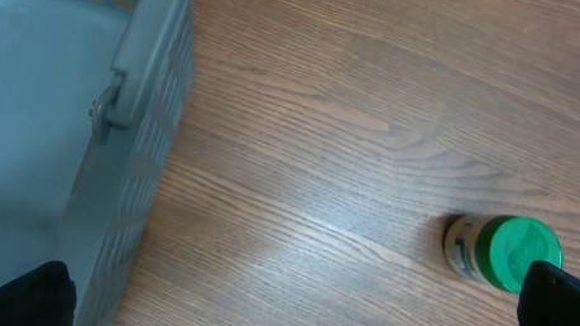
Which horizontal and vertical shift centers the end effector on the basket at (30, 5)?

Left: 255 mm and up: 13 mm.

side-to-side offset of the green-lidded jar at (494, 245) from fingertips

Right: 156 mm.

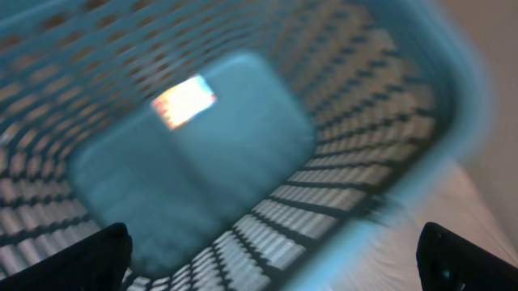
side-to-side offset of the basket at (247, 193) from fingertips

Left: 20 mm.

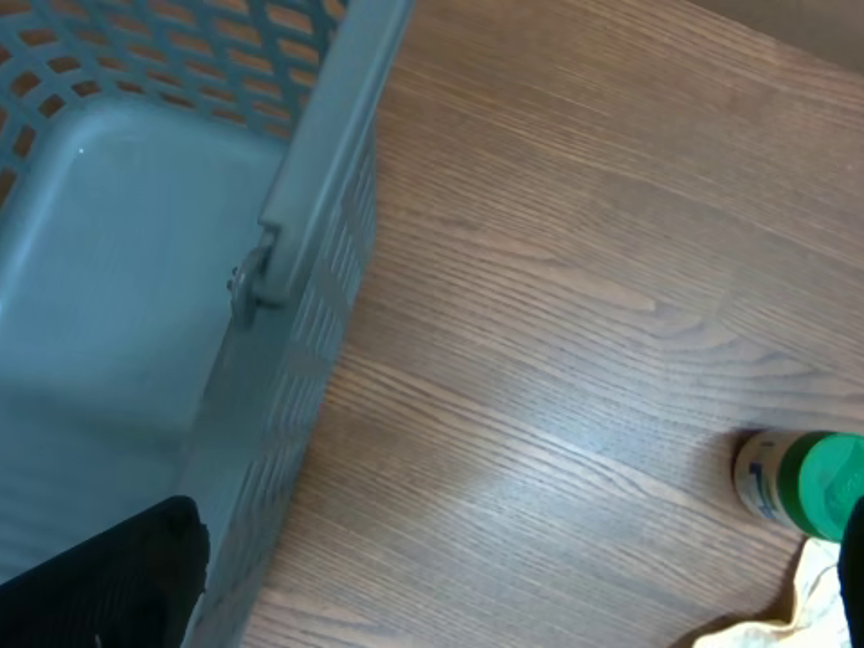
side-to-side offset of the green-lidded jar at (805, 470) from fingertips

Right: 156 mm.

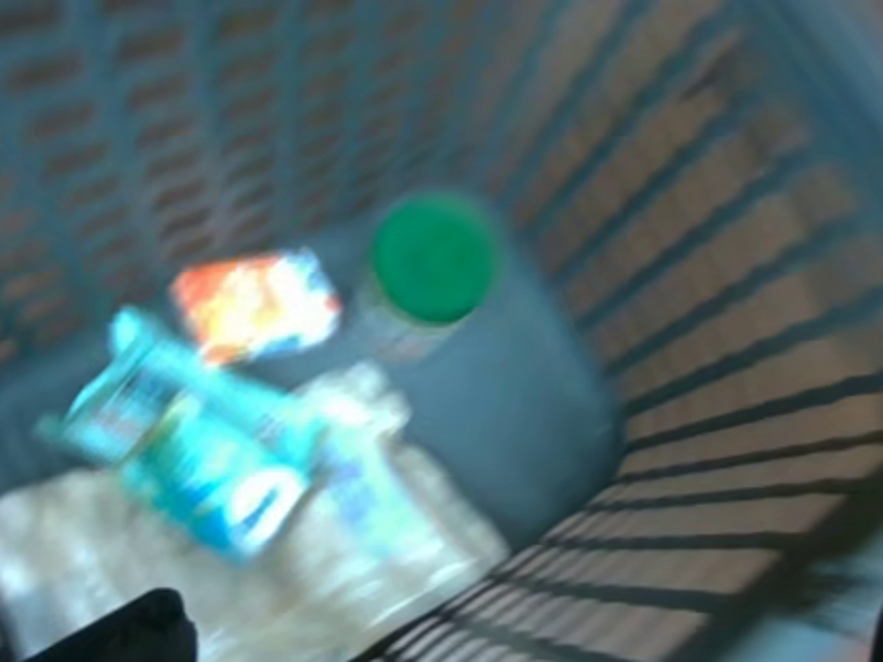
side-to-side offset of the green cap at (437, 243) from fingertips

Left: 31 mm.

